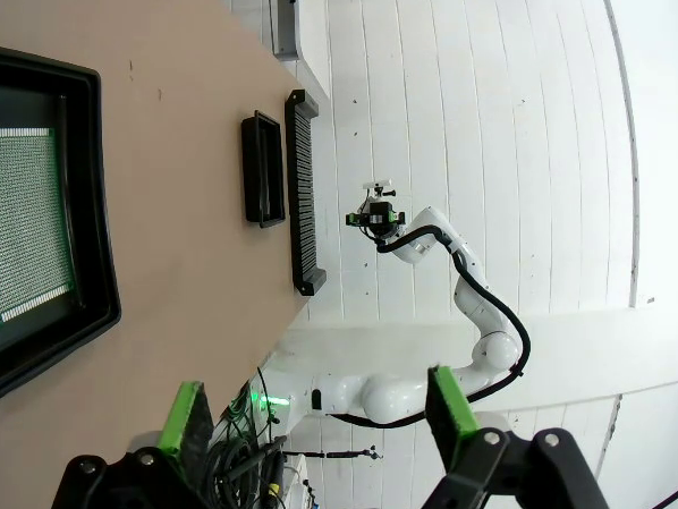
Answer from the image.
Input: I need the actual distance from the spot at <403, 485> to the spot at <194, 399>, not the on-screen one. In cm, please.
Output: Approximately 257.7 cm.
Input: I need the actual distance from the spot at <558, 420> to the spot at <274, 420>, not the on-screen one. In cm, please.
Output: Approximately 182.7 cm.
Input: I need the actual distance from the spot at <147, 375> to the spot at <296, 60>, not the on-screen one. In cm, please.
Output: Approximately 118.8 cm.
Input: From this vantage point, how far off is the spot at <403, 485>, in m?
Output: I'd say 2.244 m.
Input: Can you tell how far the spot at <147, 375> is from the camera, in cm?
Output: 34.9 cm.
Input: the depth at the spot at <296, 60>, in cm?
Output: It's 125.9 cm away.
